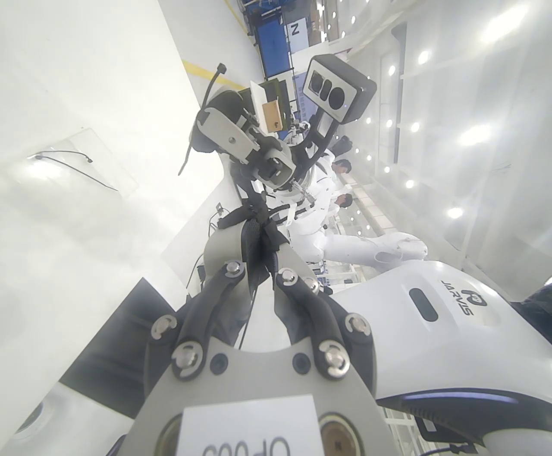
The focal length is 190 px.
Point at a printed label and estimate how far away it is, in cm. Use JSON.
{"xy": [247, 425], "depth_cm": 4.7}
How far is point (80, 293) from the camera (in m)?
0.251
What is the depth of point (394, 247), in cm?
53.1
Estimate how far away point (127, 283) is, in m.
0.312
